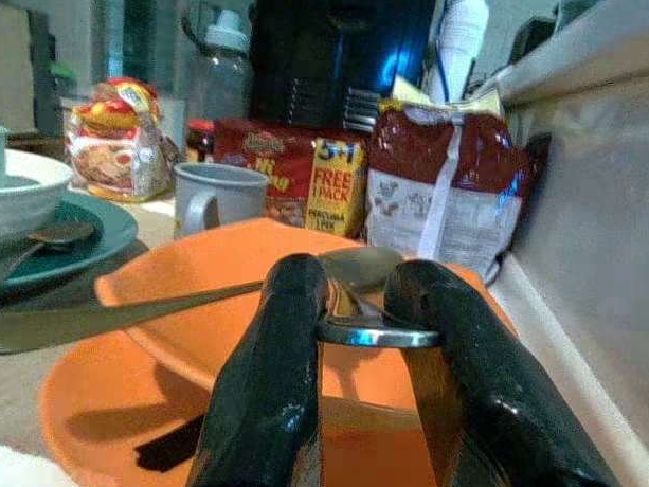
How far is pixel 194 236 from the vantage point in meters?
0.255

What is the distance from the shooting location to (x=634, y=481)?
163 mm

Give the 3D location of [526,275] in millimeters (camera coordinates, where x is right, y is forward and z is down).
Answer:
(181, 380, 29)

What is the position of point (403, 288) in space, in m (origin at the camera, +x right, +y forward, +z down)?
(0.017, 0.093, 0.010)

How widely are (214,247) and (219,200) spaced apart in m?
0.095

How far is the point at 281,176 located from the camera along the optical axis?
470mm

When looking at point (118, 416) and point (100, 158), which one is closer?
point (118, 416)

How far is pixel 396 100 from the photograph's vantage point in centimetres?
51.8

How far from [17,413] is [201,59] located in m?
0.514

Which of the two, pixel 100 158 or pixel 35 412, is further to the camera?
pixel 100 158

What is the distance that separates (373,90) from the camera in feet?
2.040

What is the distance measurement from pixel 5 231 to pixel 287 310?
0.269m

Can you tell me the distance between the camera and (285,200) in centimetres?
47.3

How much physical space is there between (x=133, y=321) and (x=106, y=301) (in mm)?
20

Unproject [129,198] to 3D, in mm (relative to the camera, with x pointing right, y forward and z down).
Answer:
(-237, 518, -55)

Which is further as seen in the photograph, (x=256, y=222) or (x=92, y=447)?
(x=256, y=222)

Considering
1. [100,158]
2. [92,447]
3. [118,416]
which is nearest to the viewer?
[92,447]

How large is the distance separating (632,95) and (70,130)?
55.7cm

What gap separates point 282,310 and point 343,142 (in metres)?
0.400

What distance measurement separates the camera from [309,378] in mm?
60

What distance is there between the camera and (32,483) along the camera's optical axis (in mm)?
157

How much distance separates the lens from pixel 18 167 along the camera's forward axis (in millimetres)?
308

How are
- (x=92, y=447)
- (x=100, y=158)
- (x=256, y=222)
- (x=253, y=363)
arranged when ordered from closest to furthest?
(x=253, y=363) → (x=92, y=447) → (x=256, y=222) → (x=100, y=158)
